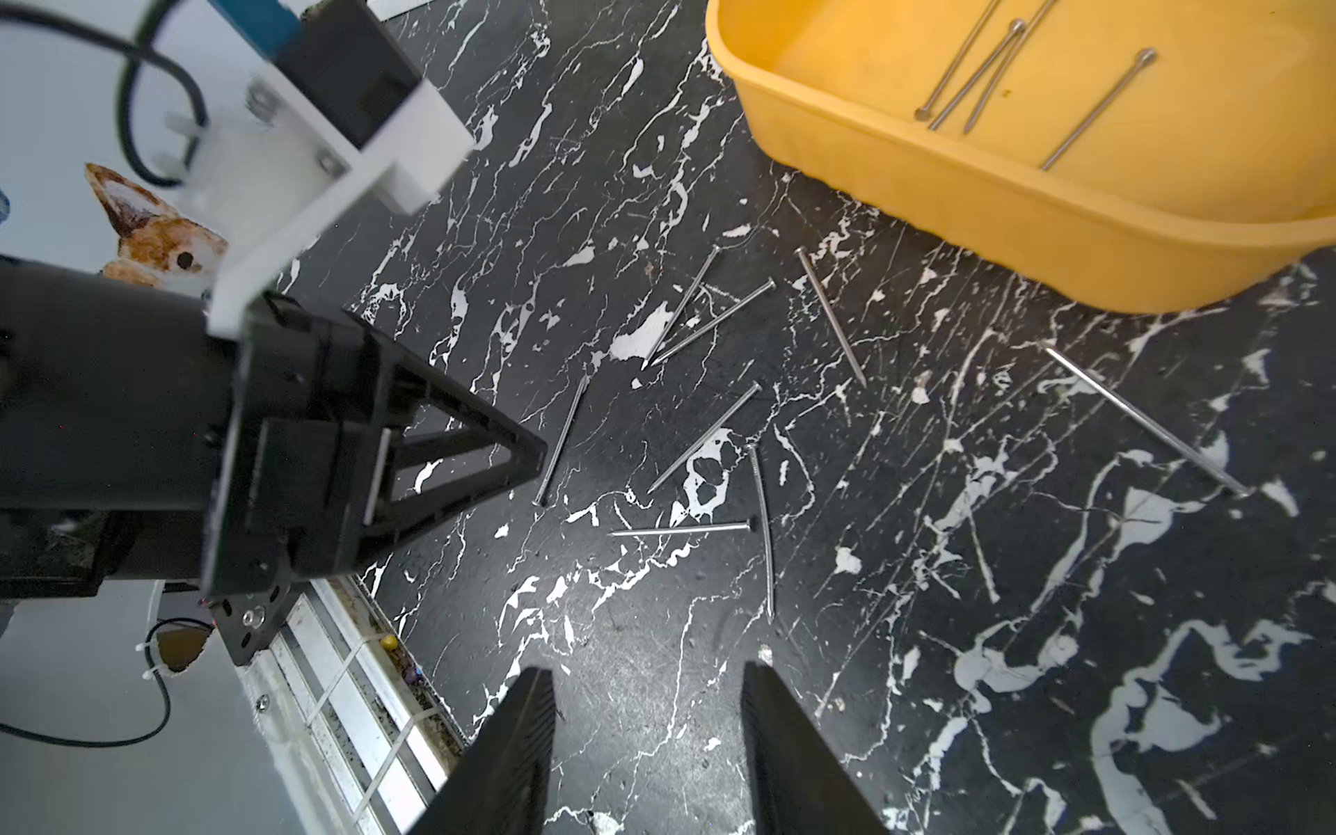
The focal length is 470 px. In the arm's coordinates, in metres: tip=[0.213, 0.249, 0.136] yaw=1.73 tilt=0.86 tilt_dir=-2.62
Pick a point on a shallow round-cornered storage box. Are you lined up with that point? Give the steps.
Shallow round-cornered storage box: pixel (1190, 195)
Going straight down, the gripper lands at: (759, 639)
Offset right in the image ~ 0.177 m
Offset up in the image ~ 0.156 m
Image right, in the arm's axes = (cos(yaw), sin(yaw)) = (cos(1.73), sin(1.73)) = (-0.159, 0.987)
Image up, in the arm's axes = (-sin(yaw), cos(yaw)) = (-0.987, -0.159)
Move = offset right * image right + offset up * image up = 0.177 * (-0.159, 0.987) + 0.156 * (-0.987, -0.159) = (-0.182, 0.150) m
New position = tip + move = (0.213, 0.249) + (-0.182, 0.150) = (0.031, 0.399) m
Distance to move = sqrt((-0.182)**2 + 0.150**2) = 0.236 m
Lined up (within 0.02 m)? 0.236 >= 0.02, so no
